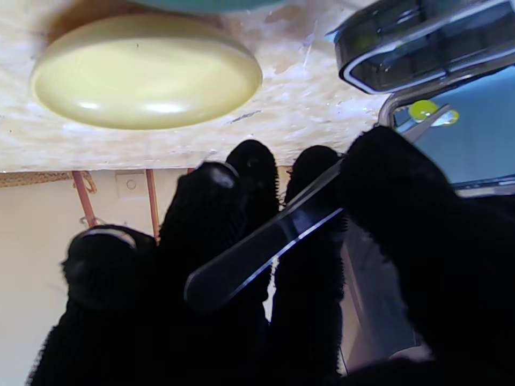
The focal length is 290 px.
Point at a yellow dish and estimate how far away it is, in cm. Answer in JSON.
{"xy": [141, 71], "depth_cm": 14.1}
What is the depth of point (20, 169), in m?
0.338
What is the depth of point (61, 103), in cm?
14.0
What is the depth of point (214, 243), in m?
0.076
